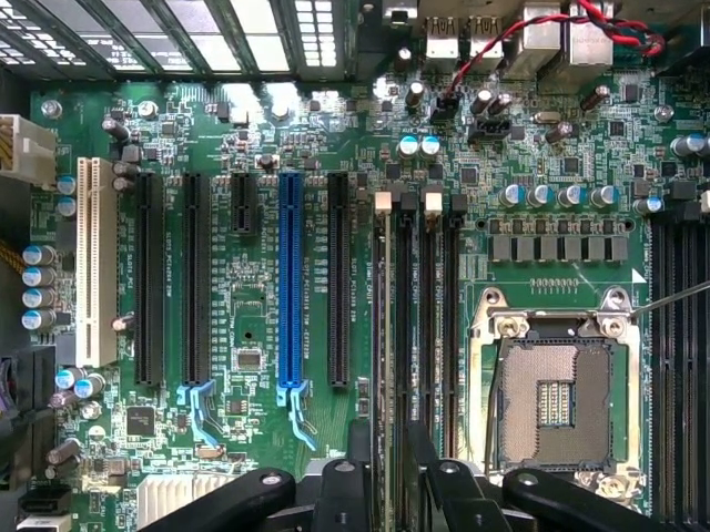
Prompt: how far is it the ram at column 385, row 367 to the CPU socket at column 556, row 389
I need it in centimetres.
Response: 8 centimetres

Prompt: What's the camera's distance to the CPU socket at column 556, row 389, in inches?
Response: 8 inches

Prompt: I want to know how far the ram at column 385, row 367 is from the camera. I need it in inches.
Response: 7 inches

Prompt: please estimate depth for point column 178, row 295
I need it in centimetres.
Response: 19 centimetres

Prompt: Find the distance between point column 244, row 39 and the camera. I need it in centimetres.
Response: 16 centimetres

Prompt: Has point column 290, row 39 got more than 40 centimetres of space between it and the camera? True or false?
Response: false

